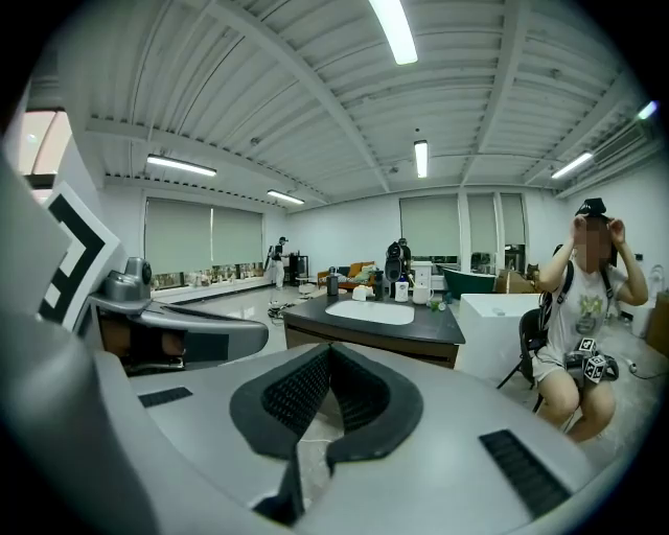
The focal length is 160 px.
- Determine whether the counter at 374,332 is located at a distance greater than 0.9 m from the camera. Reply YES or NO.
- NO
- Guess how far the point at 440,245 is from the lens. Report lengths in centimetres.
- 363.6 cm
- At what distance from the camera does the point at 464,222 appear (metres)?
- 3.239 m
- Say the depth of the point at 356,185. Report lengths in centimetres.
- 396.2 cm
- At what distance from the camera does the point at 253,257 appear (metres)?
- 4.792 m
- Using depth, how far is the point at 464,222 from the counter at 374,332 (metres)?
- 4.377 m
